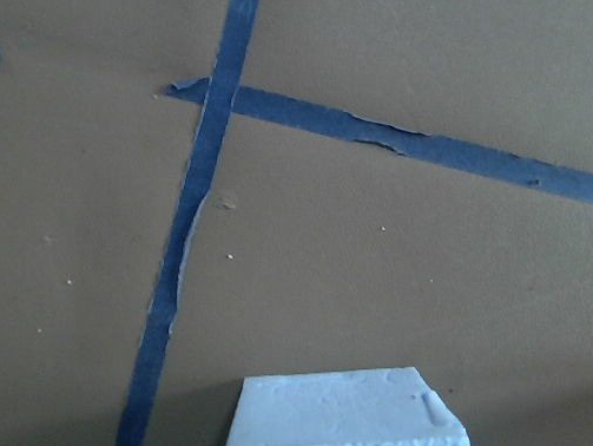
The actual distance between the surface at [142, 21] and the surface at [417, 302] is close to 14 centimeters.
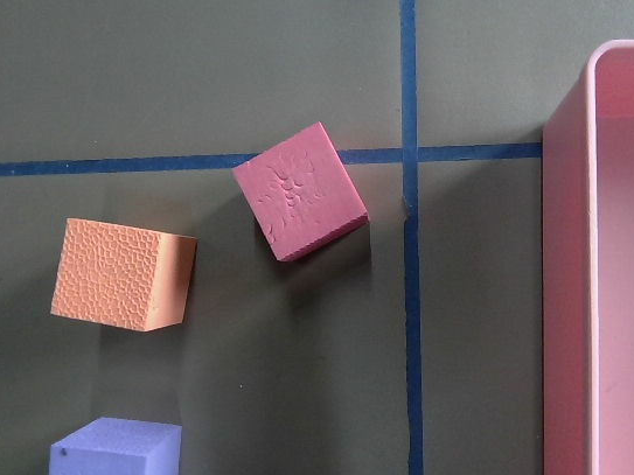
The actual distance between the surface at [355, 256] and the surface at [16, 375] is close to 26 centimeters.
